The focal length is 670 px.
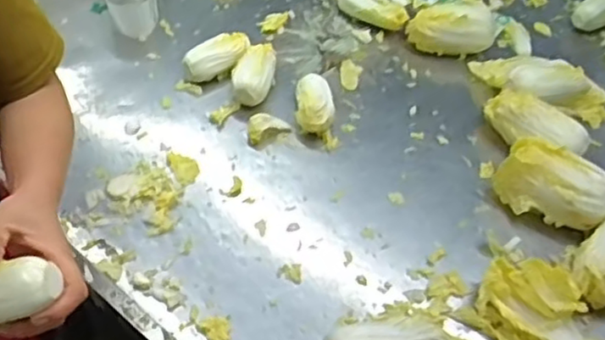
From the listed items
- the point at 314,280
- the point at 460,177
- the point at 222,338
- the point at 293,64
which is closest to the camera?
the point at 222,338

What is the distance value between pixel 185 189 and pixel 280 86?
9.60 inches

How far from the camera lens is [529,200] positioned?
88.1 centimetres

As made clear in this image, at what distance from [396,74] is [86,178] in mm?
501

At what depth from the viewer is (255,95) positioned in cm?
93.9

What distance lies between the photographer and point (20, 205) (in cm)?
54.8

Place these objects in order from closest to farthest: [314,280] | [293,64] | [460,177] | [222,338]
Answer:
[222,338]
[314,280]
[460,177]
[293,64]

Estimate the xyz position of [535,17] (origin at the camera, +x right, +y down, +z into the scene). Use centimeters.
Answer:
(40.0, -26.1, 118.2)

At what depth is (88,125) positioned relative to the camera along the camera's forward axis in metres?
0.91

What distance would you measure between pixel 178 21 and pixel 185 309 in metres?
0.53

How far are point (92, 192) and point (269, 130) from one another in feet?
0.83

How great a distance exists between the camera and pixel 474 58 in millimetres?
1090

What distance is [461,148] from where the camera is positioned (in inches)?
37.99

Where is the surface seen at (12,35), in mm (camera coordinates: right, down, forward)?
(-293, -136, 663)

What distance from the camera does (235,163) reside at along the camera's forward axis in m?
0.90

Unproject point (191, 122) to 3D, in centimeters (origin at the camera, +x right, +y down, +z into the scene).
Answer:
(-15.6, -6.6, 93.1)

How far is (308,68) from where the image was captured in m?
1.03

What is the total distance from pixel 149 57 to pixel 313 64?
0.25m

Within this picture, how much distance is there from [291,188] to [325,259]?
11.5 cm

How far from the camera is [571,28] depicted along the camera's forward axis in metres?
1.16

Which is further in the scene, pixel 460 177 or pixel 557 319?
pixel 460 177

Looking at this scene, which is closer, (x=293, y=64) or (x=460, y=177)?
(x=460, y=177)
